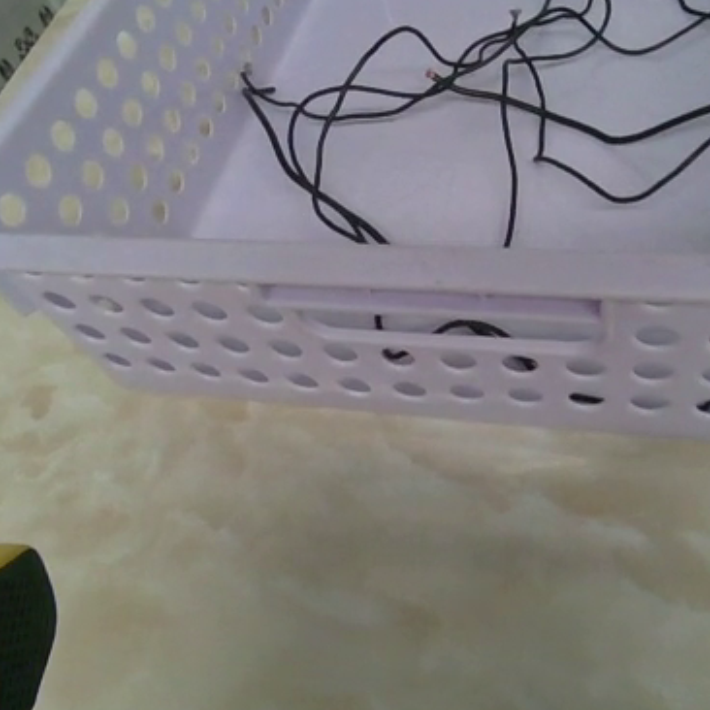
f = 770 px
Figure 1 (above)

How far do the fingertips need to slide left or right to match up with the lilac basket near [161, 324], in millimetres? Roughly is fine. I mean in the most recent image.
67 mm left
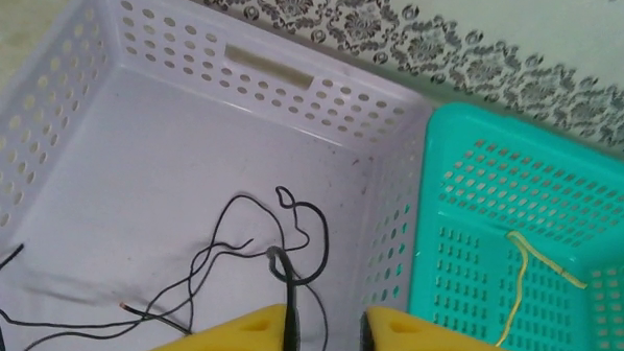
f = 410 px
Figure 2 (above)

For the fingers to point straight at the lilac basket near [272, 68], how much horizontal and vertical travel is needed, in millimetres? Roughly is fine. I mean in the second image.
43 mm left and 9 mm up
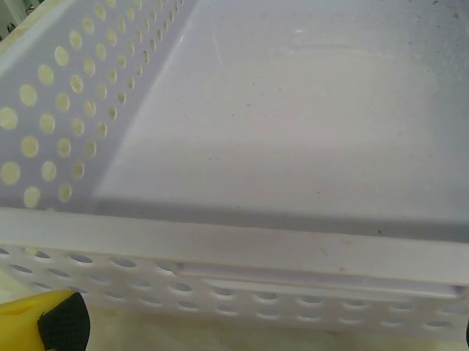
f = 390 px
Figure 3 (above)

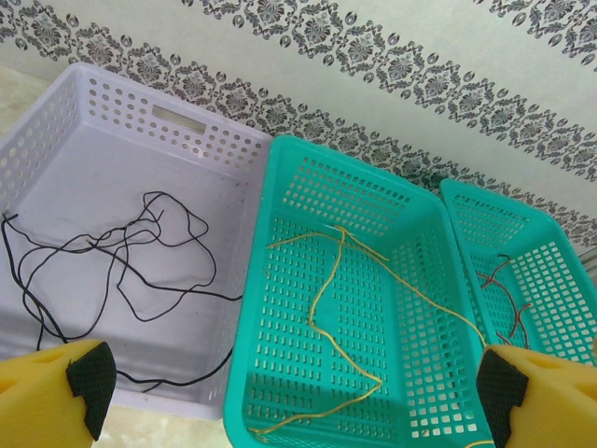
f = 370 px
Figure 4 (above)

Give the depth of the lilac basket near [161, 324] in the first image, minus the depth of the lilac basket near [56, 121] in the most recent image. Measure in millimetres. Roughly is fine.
-212 mm
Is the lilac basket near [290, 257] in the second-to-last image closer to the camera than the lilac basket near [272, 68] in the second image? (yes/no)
yes
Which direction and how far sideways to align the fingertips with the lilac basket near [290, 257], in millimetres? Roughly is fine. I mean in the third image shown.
3 mm right
